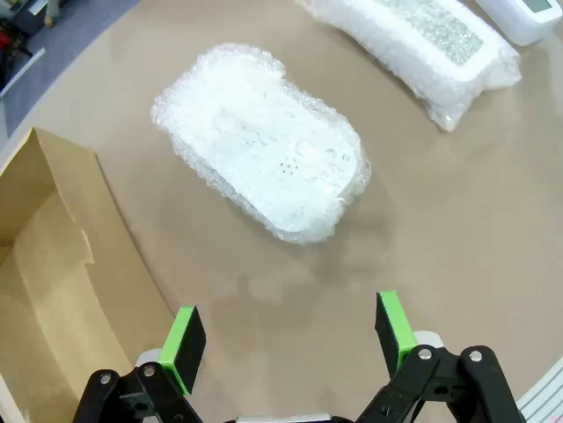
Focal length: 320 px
- the cardboard box near (53, 265) camera range: 28.4 centimetres
- which farther the spot at (365, 64) or the spot at (271, 223): the spot at (365, 64)
- the spot at (309, 61) camera distance: 26.3 centimetres
- the spot at (246, 179) vs the spot at (87, 372) closest: the spot at (246, 179)
- camera depth of the spot at (464, 312): 22.2 centimetres
- range the spot at (365, 64) to the cardboard box near (53, 265): 37.8 centimetres
